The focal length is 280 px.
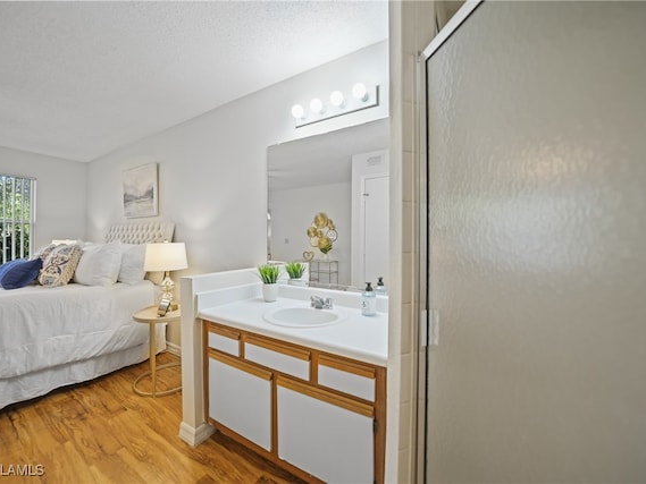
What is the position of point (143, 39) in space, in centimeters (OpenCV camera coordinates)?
(-106, -120, 171)

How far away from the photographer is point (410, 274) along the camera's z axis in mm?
829

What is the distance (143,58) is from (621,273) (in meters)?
2.51

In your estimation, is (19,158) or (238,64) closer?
(238,64)

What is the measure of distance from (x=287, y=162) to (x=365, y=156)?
2.06ft

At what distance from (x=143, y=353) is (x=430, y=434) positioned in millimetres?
2833

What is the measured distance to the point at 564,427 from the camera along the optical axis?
451 millimetres

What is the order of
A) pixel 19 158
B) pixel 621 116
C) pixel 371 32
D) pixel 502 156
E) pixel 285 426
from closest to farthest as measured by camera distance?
pixel 621 116 → pixel 502 156 → pixel 285 426 → pixel 371 32 → pixel 19 158

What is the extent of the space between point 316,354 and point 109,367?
230cm

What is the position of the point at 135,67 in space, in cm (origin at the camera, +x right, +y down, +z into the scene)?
(-129, -121, 199)

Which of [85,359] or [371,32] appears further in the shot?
[85,359]

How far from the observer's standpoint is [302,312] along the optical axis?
1729 millimetres

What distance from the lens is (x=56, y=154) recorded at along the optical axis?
4.05m

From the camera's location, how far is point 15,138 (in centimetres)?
343

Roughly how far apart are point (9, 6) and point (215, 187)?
1.45m

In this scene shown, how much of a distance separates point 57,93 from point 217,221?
161cm

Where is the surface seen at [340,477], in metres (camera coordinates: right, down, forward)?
(0.07, 0.96, 1.16)

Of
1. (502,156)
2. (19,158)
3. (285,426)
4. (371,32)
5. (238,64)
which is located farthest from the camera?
(19,158)

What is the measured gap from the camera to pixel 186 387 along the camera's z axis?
1733 mm

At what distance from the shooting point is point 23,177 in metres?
3.88

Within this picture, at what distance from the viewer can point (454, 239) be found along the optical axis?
0.70 m

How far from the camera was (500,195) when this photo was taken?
1.86 ft

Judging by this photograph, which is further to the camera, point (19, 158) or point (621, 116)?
point (19, 158)
